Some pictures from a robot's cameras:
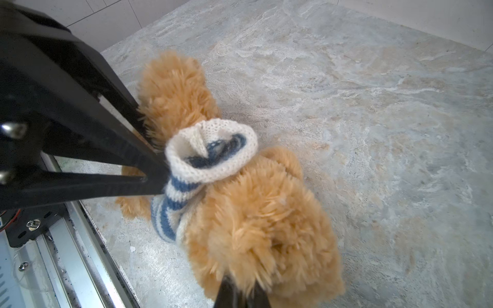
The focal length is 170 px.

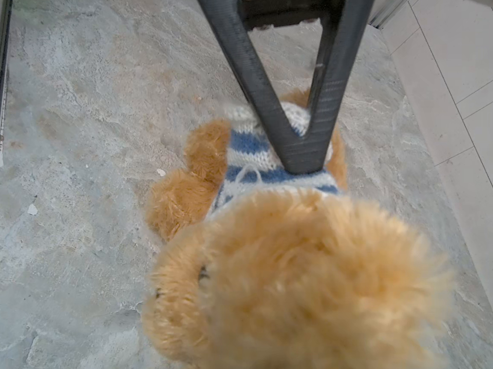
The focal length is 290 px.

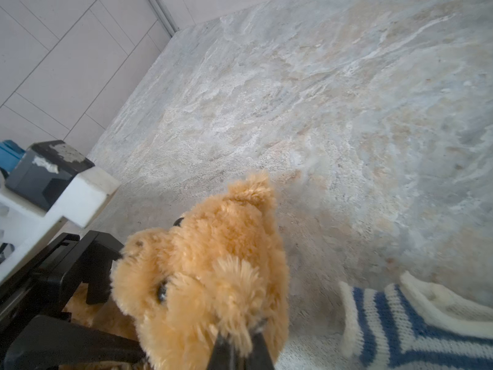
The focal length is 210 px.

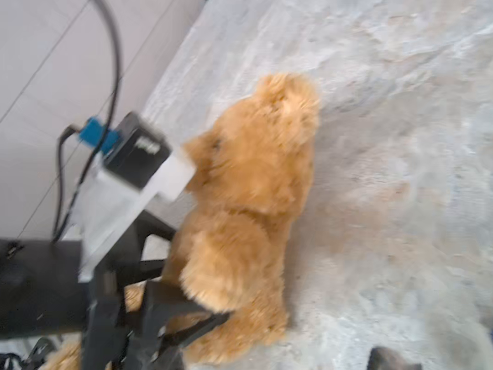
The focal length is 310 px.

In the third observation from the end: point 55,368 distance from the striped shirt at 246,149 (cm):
21.4
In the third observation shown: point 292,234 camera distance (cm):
21.2
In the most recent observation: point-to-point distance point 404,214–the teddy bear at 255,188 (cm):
13.7
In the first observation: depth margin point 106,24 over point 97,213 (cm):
21.8
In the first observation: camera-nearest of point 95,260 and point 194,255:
point 194,255
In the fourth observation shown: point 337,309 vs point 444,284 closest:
point 444,284
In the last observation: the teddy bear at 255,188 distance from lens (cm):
23.5
